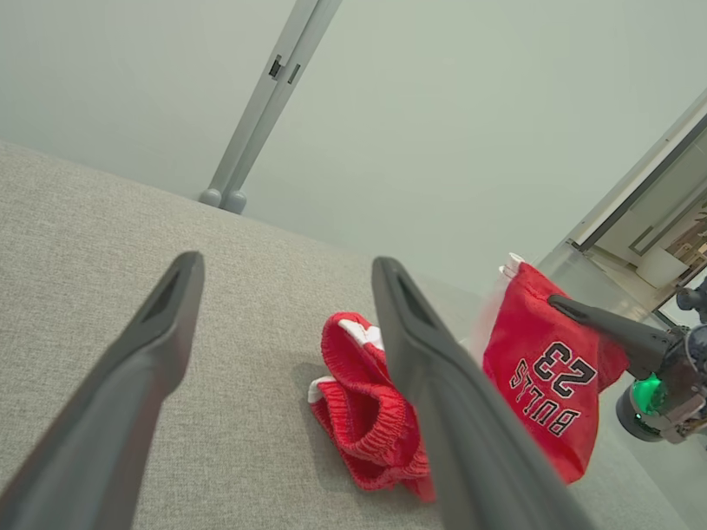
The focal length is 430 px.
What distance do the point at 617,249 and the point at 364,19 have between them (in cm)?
401.3

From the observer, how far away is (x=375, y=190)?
883 millimetres

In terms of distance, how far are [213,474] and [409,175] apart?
0.763m

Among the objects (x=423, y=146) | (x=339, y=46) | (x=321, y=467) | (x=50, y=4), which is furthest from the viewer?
(x=423, y=146)

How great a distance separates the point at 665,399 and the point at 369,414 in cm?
19.4

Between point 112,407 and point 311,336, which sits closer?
point 112,407

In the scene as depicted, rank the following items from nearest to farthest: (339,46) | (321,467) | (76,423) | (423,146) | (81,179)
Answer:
(76,423) < (321,467) < (81,179) < (339,46) < (423,146)

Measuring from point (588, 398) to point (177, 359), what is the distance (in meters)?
0.316

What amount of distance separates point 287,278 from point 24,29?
473 millimetres

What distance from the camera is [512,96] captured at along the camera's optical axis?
2.828 ft

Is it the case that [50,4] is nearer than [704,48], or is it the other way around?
[50,4]

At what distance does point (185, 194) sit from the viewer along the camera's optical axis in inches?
27.36

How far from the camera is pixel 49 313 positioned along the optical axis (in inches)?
8.26

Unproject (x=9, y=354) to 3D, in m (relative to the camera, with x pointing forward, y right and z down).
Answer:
(0.182, -0.169, 0.045)

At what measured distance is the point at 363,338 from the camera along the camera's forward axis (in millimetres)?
258

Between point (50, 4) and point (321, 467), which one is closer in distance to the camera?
point (321, 467)

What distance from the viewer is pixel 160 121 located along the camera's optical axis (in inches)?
23.65

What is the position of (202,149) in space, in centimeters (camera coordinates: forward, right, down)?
(66.0, -24.7, -19.1)

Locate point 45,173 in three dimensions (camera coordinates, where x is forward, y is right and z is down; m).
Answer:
(0.302, -0.250, -0.075)

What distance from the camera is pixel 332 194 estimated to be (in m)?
0.845

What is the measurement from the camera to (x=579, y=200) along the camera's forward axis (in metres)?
1.170

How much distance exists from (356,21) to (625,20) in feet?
1.782

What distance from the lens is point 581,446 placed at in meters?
0.321
